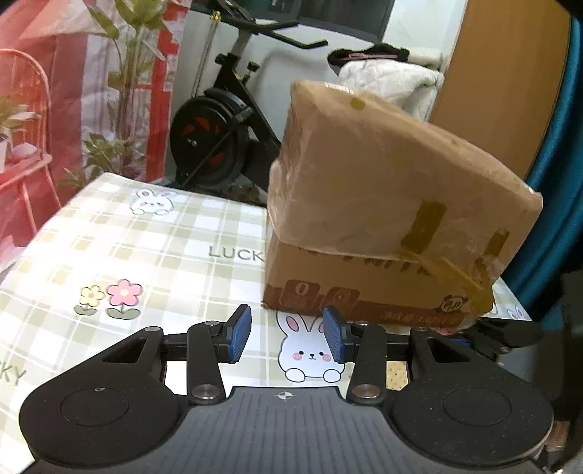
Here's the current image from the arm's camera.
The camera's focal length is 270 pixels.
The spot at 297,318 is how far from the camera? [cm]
approximately 29.6 cm
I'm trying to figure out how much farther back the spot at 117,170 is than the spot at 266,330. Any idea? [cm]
approximately 53.0 cm
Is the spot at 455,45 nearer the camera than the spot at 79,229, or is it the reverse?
the spot at 79,229
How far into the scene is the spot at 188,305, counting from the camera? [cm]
approximately 27.2 cm
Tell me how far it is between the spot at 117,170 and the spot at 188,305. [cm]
approximately 80.2 cm
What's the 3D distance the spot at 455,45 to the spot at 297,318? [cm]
approximately 71.0 cm
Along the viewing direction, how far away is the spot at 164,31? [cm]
approximately 63.8 cm
